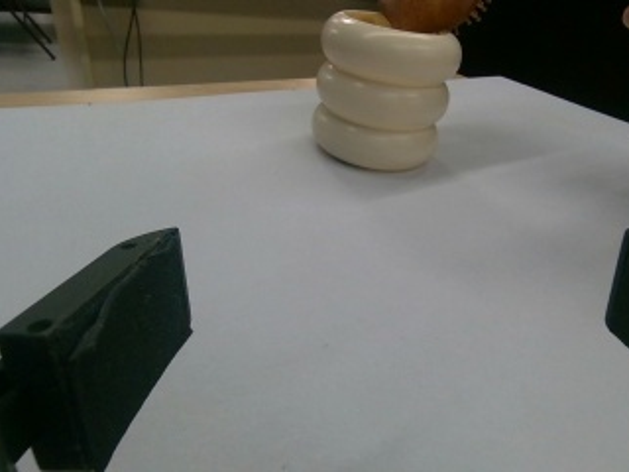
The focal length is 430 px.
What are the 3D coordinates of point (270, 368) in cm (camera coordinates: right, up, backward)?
(-1.7, -5.2, -16.9)

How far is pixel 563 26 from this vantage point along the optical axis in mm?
728

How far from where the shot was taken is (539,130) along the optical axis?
45.7cm

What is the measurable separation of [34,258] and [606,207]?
37.9cm

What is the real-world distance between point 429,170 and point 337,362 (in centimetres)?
21.4

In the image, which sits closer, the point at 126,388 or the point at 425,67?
the point at 126,388

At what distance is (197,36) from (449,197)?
1390 mm

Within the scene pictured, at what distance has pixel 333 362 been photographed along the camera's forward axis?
0.569 ft

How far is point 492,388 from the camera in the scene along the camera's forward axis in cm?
16.9

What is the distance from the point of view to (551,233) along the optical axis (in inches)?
10.93

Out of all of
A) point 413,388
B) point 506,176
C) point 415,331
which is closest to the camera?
point 413,388

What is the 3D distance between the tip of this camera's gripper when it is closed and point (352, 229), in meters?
0.146

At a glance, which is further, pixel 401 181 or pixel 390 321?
pixel 401 181

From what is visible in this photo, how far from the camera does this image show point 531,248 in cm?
25.8

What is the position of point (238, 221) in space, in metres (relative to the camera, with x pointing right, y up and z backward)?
(-0.043, 0.008, -0.251)

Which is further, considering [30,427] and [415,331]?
[415,331]

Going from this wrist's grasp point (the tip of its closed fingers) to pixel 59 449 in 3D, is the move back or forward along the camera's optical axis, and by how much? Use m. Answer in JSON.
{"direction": "back", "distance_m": 0.049}

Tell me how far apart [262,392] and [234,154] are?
0.205 meters

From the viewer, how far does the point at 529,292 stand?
0.731 feet

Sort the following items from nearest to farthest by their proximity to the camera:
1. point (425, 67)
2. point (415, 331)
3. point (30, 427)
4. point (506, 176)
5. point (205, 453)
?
point (30, 427) → point (205, 453) → point (415, 331) → point (425, 67) → point (506, 176)

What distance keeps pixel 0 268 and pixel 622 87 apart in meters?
0.841

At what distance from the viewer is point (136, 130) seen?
1.116 feet

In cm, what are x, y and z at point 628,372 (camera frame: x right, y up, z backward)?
(14.3, -6.3, -18.2)

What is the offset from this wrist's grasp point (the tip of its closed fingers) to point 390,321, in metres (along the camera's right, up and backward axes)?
(0.016, -0.038, -0.085)

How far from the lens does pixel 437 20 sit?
11.79 inches

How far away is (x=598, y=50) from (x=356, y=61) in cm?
64.0

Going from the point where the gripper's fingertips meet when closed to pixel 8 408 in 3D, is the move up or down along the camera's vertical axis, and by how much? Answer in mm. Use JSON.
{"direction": "down", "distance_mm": 20}
